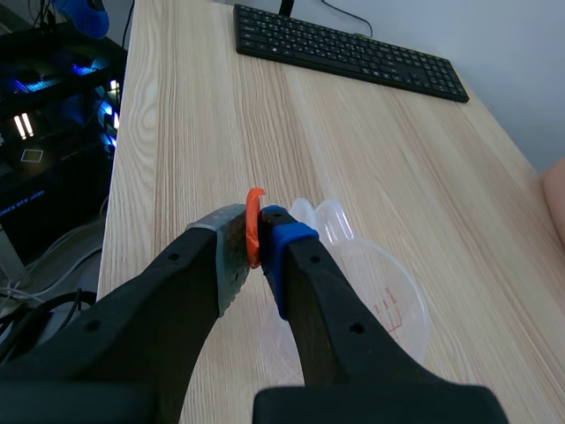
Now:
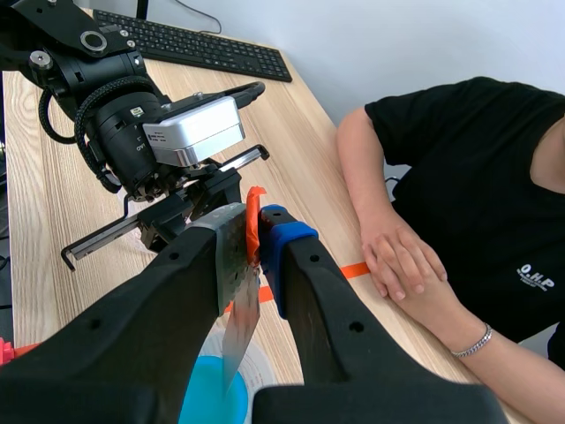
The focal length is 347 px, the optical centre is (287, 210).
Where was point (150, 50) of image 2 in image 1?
[297, 55]
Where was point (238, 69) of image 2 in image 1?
[403, 83]
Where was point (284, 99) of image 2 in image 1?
[461, 124]
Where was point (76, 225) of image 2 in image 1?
hidden
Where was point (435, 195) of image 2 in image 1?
out of view
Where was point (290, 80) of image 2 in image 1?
[466, 100]
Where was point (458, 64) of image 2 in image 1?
out of view
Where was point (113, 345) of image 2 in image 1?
on the gripper
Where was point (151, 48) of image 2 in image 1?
[298, 51]
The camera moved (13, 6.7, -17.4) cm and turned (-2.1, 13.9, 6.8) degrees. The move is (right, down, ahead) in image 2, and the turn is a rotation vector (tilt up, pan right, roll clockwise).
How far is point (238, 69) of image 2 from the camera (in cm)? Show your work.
In image 1: (403, 83)
Lens distortion: small
Corrected for the turn = (403, 83) rotated by (2.1, -13.9, -6.8) degrees = (300, 67)
Disparity in x = 300 - 238 = 62 px
Pixels from centre = 300 - 287 = 13 px
Depth = (focal length * move right - pixels from centre * move ahead) / disparity = (347 * 13 - 13 * (-17.4)) / 62 = (4511 - (-226.2)) / 62 = 4737.2 / 62 = 76.4 cm
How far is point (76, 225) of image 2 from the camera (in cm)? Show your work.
In image 1: hidden, so can't triangulate
Estimated depth ≈ 39.8 cm
